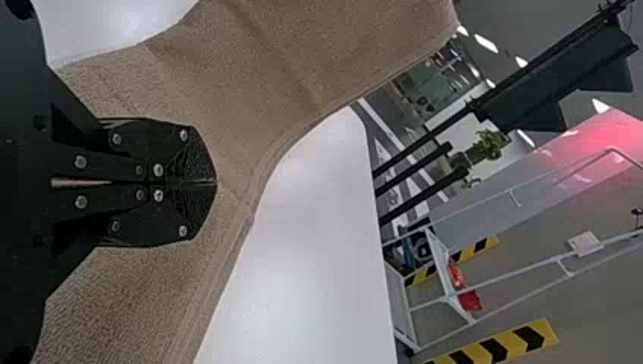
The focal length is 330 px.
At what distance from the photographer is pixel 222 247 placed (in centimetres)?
25.8

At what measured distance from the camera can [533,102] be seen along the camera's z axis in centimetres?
182.9

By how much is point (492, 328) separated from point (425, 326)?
40.7 cm

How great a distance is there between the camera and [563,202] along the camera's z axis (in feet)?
6.63

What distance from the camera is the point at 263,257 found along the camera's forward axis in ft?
0.95

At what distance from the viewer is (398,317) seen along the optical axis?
80.54 inches

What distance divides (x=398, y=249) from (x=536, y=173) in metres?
1.16

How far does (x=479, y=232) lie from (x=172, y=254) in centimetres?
237.3

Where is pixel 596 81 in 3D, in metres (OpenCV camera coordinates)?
(1.442, -0.531, 1.740)

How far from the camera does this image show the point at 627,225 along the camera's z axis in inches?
66.68

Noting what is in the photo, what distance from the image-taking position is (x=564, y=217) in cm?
194.8

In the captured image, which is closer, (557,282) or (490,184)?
(557,282)

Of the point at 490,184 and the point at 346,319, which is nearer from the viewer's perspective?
the point at 346,319

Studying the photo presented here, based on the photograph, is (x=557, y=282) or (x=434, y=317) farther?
(x=434, y=317)

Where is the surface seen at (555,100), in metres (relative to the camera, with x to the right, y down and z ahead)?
(1.260, -0.438, 1.792)

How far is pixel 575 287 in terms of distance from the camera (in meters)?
1.66

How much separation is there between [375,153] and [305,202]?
395.4 centimetres

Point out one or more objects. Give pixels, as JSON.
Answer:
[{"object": "towel", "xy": [250, 75]}]
